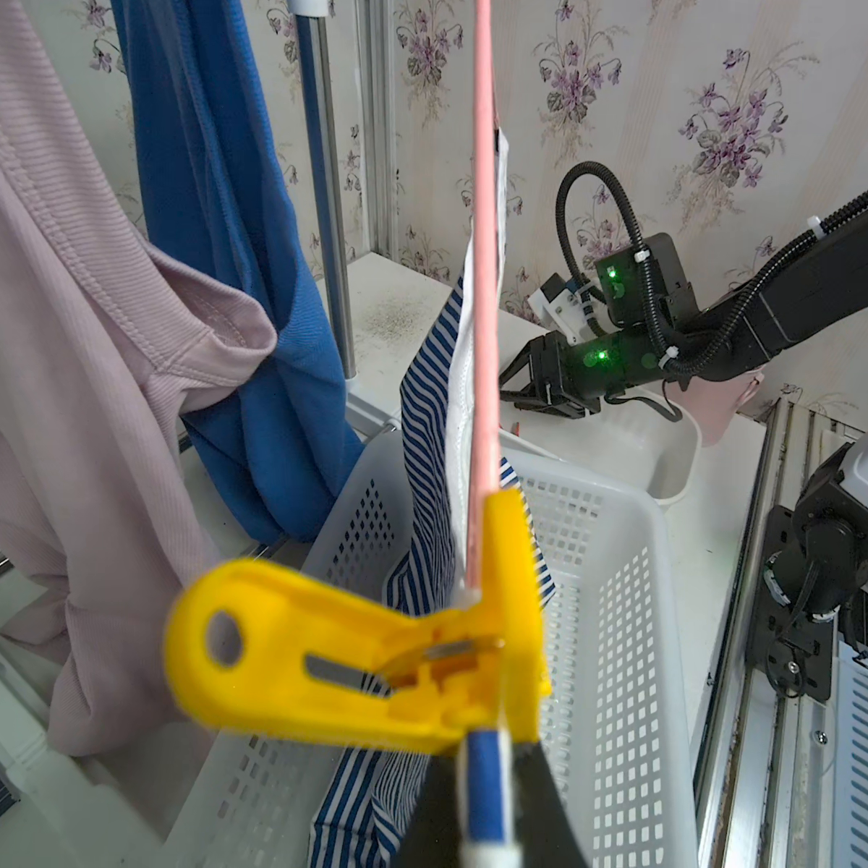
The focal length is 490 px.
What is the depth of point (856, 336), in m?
0.636
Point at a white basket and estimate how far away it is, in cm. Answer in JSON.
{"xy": [611, 712], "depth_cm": 36.2}
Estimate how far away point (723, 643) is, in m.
0.469
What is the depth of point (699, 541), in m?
0.533
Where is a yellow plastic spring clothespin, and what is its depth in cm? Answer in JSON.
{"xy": [462, 664], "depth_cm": 6.9}
